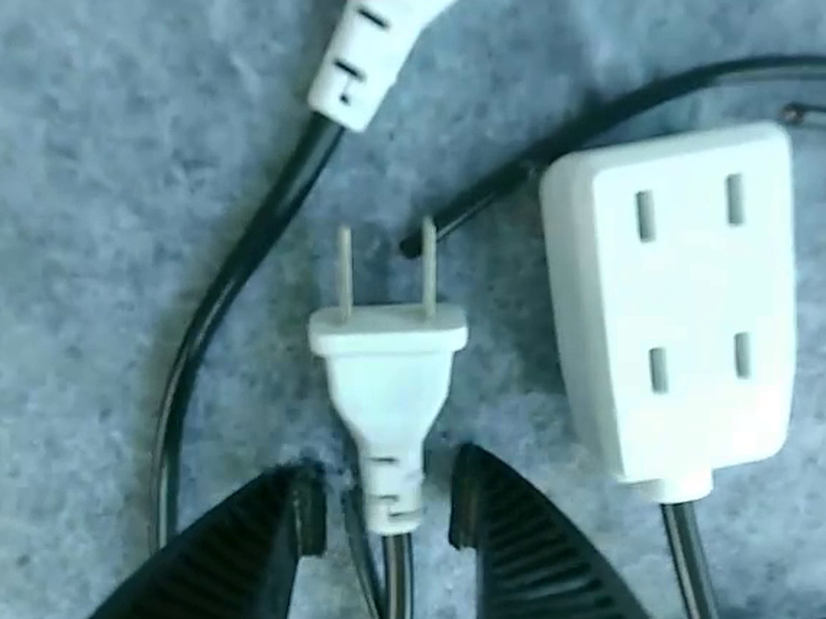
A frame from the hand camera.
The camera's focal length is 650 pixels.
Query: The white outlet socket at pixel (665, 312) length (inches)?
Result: 2.2
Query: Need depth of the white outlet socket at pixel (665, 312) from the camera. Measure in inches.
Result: 3.6
